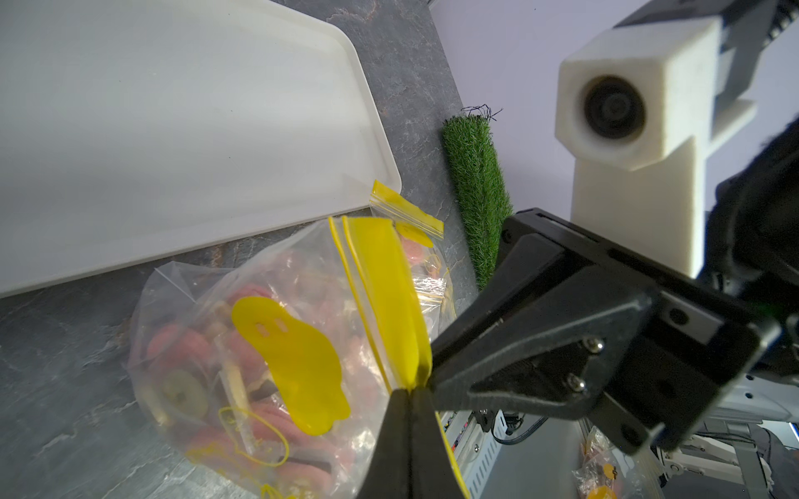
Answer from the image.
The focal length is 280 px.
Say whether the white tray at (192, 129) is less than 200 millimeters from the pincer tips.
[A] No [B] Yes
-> [A] No
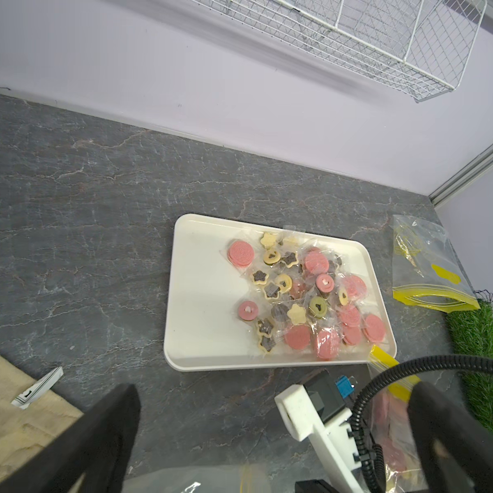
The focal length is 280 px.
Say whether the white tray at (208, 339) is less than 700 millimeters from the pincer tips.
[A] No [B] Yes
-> [B] Yes
